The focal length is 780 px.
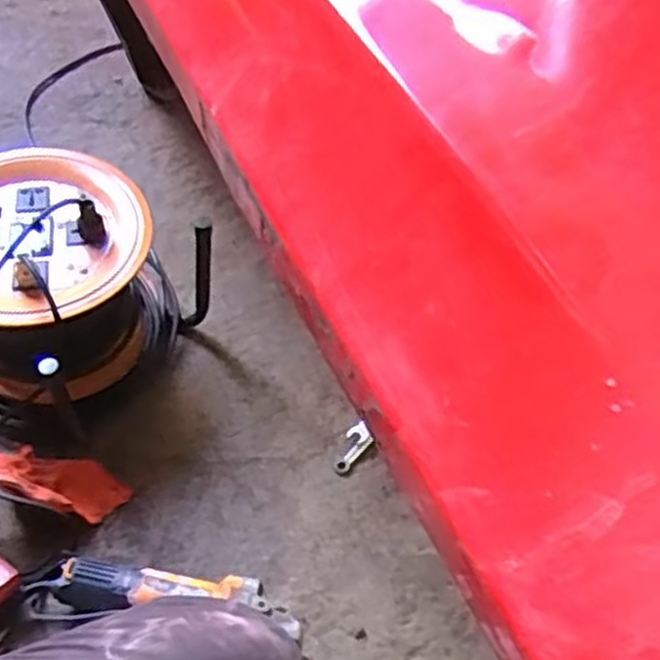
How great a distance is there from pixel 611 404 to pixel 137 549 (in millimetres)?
655

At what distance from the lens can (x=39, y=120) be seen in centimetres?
132.8

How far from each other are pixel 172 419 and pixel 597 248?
2.298ft

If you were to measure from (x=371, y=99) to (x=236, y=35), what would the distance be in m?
0.141

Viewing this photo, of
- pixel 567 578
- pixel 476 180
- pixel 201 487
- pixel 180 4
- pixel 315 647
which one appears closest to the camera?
pixel 567 578

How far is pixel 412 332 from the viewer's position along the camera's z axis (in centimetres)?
40.1

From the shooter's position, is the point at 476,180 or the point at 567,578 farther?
the point at 476,180

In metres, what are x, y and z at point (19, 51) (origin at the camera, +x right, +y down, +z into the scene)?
(-0.608, -0.540, 1.514)

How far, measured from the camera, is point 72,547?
0.847 m

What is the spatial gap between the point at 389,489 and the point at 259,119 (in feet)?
1.843

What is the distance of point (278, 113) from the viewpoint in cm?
50.1

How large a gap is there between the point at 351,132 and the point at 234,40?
138 mm

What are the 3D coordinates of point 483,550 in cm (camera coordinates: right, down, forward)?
(6.6, 10.0, 36.4)

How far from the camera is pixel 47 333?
0.970 meters

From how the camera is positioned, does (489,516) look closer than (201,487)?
Yes

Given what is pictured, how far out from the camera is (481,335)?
0.376 metres

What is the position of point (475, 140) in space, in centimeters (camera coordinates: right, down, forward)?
(6.3, -8.5, 40.3)

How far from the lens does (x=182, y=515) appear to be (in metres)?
0.894

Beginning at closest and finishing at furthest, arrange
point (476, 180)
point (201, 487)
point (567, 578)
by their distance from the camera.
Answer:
1. point (567, 578)
2. point (476, 180)
3. point (201, 487)

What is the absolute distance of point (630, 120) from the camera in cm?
38.2

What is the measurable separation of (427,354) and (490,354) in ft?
0.106

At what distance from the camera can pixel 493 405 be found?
14.57 inches
